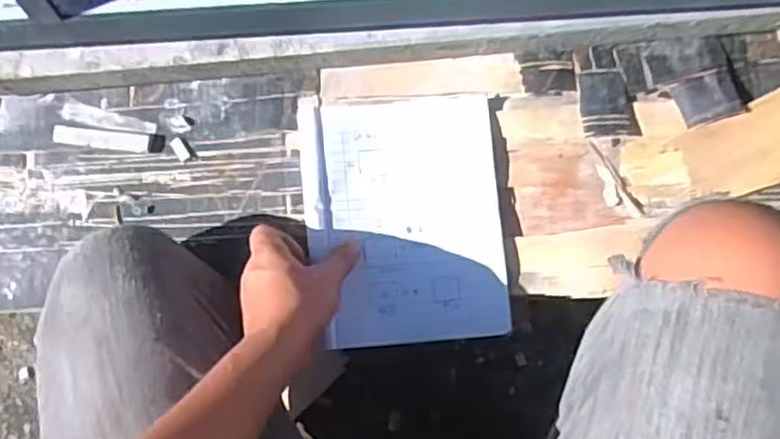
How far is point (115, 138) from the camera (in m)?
0.636
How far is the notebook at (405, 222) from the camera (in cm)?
58.8
